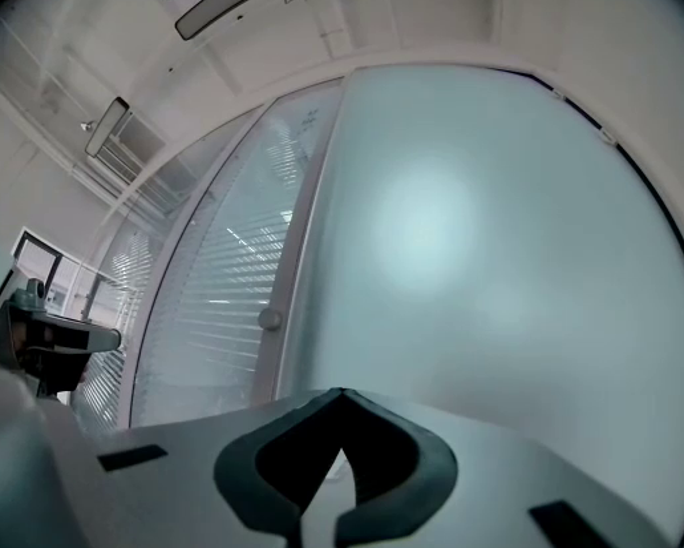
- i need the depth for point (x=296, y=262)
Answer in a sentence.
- The depth is 11.7 inches.
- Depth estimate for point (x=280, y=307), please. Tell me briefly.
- 10.6 inches or so.
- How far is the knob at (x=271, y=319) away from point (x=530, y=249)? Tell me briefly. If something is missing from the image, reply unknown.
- Roughly 15.8 inches.
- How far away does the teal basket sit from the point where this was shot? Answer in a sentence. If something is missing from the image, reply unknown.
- unknown
